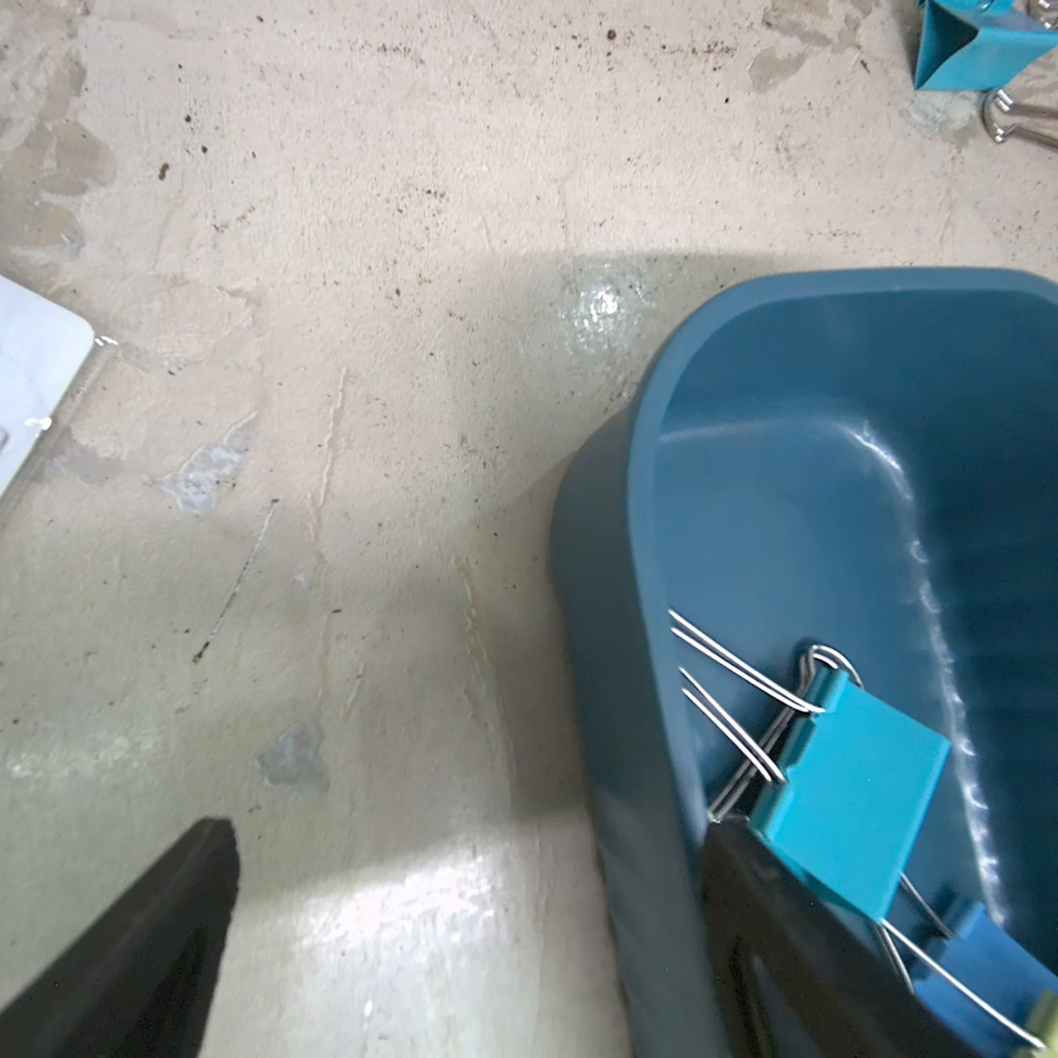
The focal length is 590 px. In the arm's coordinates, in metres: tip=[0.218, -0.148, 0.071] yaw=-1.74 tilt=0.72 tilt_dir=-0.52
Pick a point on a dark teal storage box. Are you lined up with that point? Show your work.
Dark teal storage box: pixel (1031, 441)
Spot straight below the gripper: (419, 777)
Gap right in the image ≈ 0.166 m
Gap up in the image ≈ 0.084 m
Image right, in the arm's axes = (cos(yaw), sin(yaw)) = (cos(-1.74), sin(-1.74)) = (-0.168, -0.986)
Image up, in the arm's axes = (-sin(yaw), cos(yaw)) = (0.986, -0.168)
Move = gap right × image right + gap up × image up = 0.166 × (-0.168, -0.986) + 0.084 × (0.986, -0.168) = (0.055, -0.178) m
New position = tip + move = (0.218, -0.148) + (0.055, -0.178) = (0.273, -0.326) m
Length of the move = √(0.055² + (-0.178)²) = 0.186 m
Lined up (within 0.02 m)? 0.186 ≥ 0.02, so no
